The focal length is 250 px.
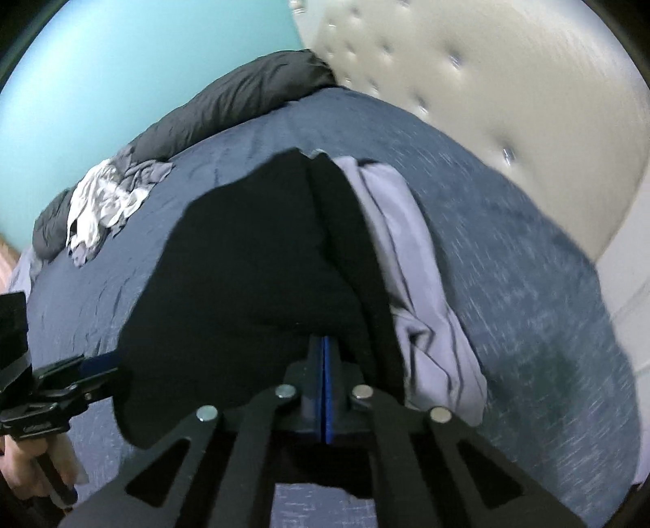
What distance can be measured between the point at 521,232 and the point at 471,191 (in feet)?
0.235

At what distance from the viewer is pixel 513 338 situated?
13.7 centimetres

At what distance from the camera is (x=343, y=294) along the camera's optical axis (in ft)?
0.435

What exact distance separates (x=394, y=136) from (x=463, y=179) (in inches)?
6.38

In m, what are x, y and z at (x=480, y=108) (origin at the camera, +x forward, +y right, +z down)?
(0.202, 0.185, -0.205)

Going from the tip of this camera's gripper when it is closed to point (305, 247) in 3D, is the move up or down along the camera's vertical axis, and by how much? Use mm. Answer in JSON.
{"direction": "up", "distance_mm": 57}

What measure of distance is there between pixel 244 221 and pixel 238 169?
353 mm

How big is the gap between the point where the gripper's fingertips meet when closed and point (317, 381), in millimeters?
47

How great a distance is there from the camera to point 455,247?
197mm

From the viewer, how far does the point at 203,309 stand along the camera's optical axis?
165 mm

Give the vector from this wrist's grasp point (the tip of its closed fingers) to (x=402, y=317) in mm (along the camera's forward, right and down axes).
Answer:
(9, 44, -15)

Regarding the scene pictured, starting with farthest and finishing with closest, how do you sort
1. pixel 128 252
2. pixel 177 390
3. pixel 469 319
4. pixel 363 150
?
pixel 128 252
pixel 363 150
pixel 469 319
pixel 177 390

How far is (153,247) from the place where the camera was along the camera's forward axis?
414 millimetres

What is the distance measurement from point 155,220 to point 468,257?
2.034 feet

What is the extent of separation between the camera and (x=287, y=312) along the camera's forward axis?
13.8cm

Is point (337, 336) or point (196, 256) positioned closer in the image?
point (337, 336)

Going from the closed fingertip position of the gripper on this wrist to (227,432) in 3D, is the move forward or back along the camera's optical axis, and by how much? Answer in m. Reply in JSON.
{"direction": "back", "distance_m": 0.068}

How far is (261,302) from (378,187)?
0.467ft

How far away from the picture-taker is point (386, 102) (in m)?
0.419

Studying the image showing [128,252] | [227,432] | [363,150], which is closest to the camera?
[227,432]

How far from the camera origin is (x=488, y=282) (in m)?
0.166

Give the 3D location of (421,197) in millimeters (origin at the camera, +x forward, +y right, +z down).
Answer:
(244, 104, -89)

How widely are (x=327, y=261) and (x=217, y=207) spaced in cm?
17.9

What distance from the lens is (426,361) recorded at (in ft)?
0.382

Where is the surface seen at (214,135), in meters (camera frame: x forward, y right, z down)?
(0.706, -0.384, -0.505)

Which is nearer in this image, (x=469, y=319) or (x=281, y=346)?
(x=281, y=346)
